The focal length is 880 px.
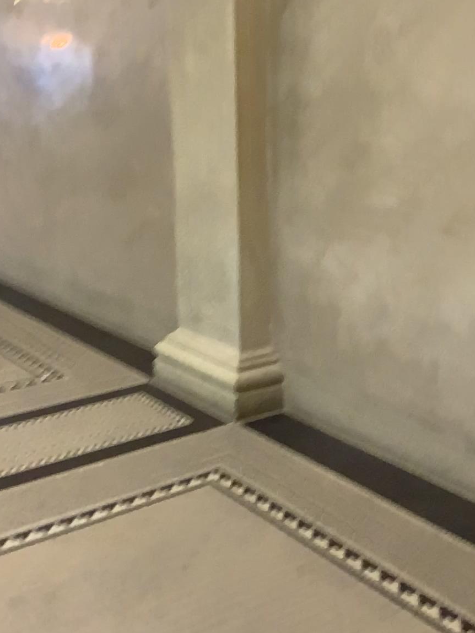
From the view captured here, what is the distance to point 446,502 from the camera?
321cm

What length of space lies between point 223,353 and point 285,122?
1090 millimetres

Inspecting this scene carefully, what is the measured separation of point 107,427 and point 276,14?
6.32 feet

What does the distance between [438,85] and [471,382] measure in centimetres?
105

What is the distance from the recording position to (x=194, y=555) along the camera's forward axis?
2.86 metres

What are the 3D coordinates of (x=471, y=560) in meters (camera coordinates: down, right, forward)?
(0.78, 0.75, 2.81)

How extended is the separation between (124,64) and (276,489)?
8.47 ft

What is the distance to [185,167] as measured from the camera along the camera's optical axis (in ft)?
13.2

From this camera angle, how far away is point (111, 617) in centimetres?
255

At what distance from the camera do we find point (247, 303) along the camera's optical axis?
403cm

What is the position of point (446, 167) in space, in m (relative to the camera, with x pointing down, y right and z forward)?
(-0.52, 0.73, 3.03)

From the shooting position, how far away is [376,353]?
137 inches

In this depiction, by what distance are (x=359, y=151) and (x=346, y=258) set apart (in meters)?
0.44

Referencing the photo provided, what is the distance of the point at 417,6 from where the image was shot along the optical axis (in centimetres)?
301

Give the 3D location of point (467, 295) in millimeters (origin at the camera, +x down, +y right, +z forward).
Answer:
(-73, 801, 3047)

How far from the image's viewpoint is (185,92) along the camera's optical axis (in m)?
3.92

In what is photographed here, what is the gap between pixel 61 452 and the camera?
3685mm
